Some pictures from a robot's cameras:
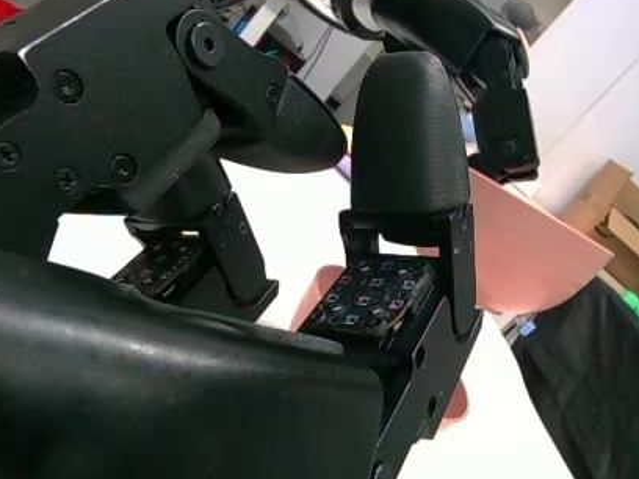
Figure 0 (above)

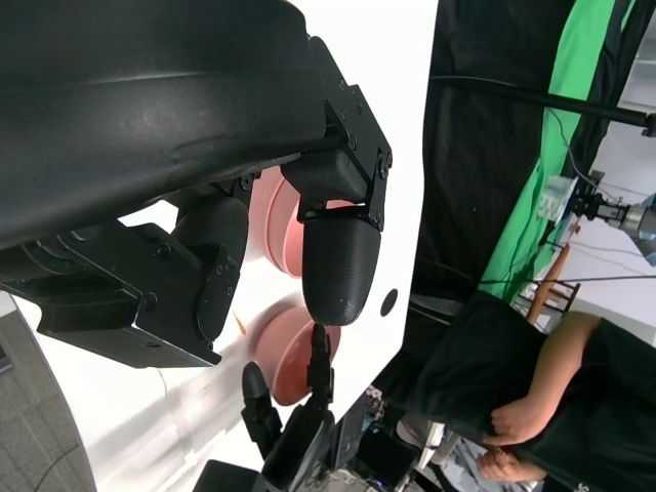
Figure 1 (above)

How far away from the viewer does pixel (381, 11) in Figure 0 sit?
Close to 31.9 centimeters.
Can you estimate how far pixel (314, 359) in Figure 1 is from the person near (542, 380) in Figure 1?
approx 62.8 centimeters
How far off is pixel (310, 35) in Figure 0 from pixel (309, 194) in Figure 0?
Estimated: 241.6 centimeters.
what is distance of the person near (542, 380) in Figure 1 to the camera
Roughly 84.8 centimeters from the viewpoint.
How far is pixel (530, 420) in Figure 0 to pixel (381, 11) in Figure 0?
About 48.4 centimeters.
